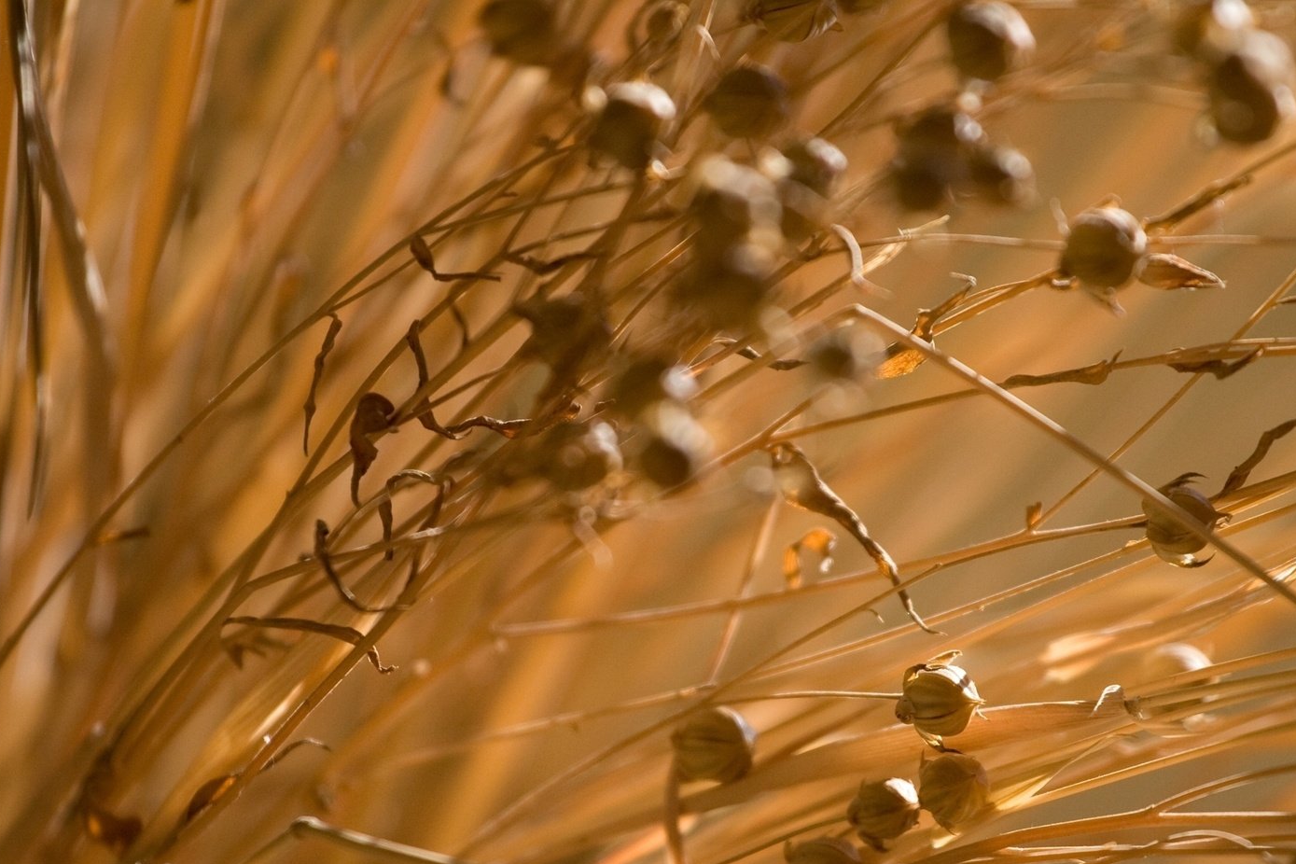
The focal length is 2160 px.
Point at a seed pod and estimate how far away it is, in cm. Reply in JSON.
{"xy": [1250, 89], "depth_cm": 16.4}
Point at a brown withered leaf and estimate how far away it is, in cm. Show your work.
Location: (834, 509)
Endpoints: (773, 447), (937, 631)
Span in the image = sqrt((937 - 773)^2 + (631 - 447)^2) = 246 px
Actual span: about 2.2 cm
Distance from the camera = focal length * actual span / span in the image = 2160 * 2.2 / 246 = 19.3 cm
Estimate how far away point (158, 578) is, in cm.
25.1
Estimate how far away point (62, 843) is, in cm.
22.2
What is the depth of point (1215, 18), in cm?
16.7
